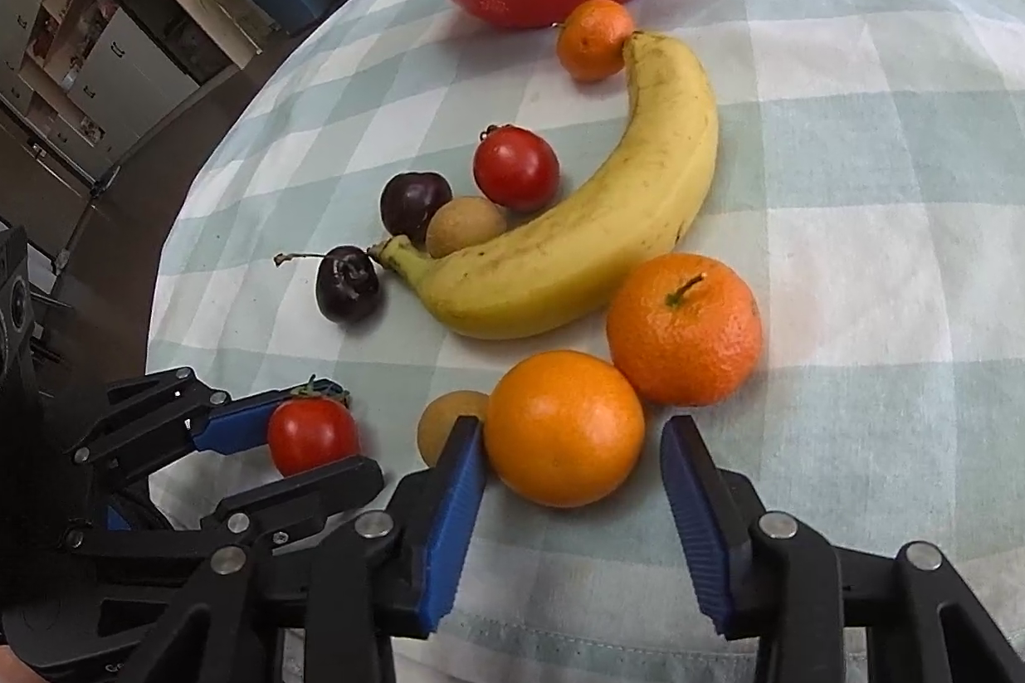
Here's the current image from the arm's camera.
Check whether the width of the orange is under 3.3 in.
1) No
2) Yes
2) Yes
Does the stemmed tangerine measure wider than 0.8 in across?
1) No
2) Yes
2) Yes
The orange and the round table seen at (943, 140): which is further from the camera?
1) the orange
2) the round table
2) the round table
